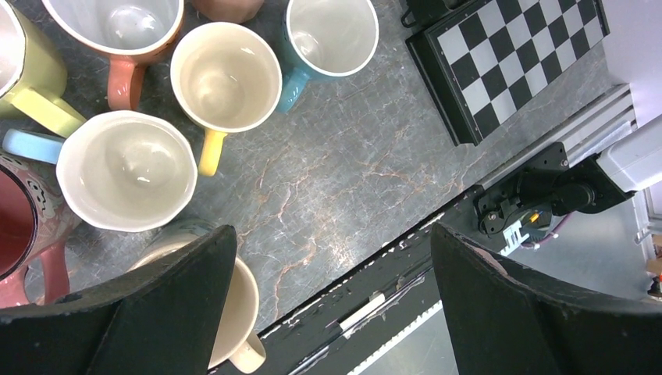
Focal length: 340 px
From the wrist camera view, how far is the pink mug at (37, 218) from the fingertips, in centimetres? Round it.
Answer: 19 cm
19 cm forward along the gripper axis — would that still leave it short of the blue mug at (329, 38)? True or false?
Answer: True
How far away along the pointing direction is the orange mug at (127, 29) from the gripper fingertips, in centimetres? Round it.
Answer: 23 cm
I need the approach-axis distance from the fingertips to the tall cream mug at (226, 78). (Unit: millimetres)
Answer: 220 mm
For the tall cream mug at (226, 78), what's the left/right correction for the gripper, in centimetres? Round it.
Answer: Left: 11 cm
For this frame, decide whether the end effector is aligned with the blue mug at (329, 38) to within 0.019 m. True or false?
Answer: False
